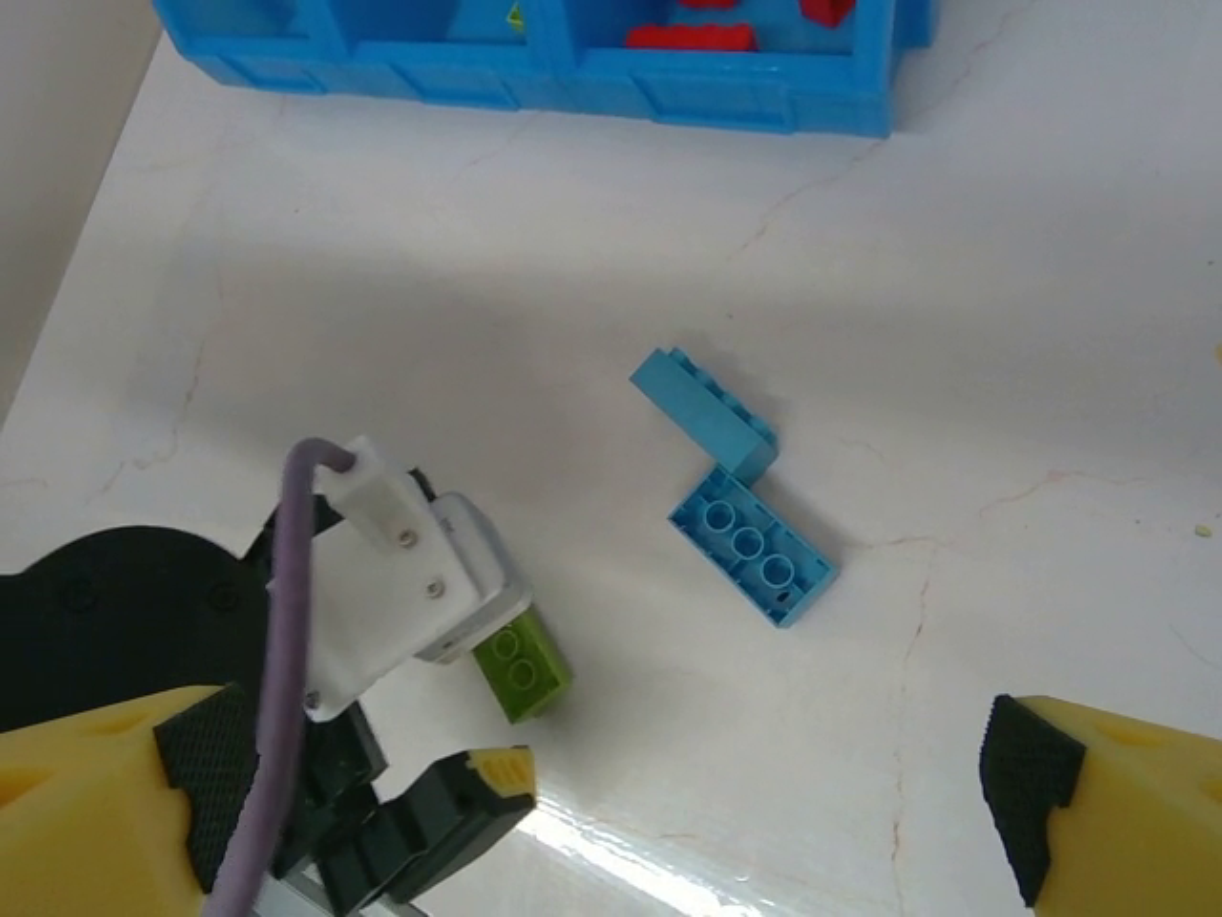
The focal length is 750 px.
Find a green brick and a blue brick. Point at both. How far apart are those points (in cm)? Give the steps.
Green brick: at (520, 660), depth ≈ 34.2 cm
Blue brick: at (739, 440), depth ≈ 30.0 cm
Difference across the image ≈ 13.5 cm
Depth difference = 34.2 - 30.0 = 4.2 cm
Distance = sqrt(difference across the image^2 + depth difference^2) = sqrt(13.5^2 + 4.2^2) = 14.1 cm
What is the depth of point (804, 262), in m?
0.337
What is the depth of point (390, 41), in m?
0.432
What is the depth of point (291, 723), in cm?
15.4
